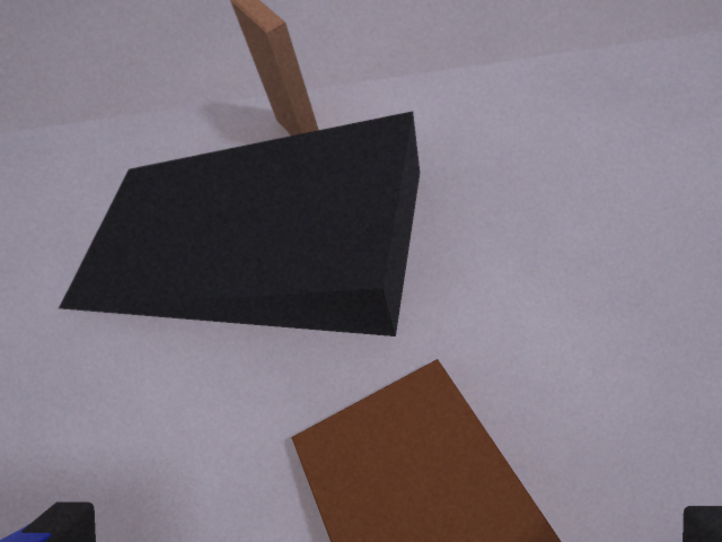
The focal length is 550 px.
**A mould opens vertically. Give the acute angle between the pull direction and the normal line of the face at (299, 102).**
90 deg

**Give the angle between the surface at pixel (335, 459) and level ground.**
10 deg

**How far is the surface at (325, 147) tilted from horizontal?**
14 deg

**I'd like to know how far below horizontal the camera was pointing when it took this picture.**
56 deg

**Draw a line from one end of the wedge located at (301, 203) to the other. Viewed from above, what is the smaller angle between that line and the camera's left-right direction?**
10 deg

